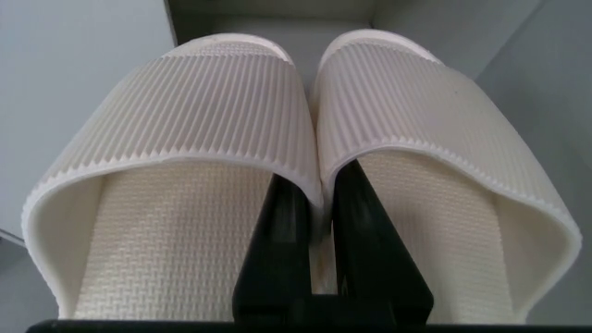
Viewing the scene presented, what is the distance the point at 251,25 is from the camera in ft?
1.68

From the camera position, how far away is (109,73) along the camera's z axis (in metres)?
0.23

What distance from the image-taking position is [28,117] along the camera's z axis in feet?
0.79

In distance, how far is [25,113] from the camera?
237 millimetres
